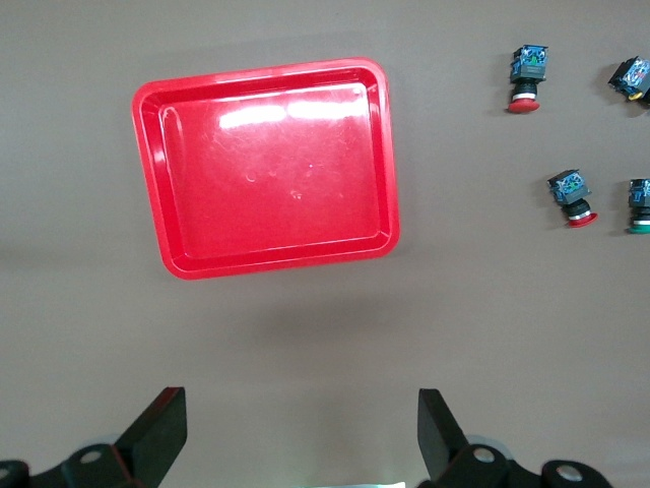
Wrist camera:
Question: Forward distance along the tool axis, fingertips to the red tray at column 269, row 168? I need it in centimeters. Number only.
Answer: 39.8

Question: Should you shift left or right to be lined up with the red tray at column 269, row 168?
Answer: left

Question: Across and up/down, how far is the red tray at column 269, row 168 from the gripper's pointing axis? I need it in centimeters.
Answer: 7.2 left, then 13.9 up

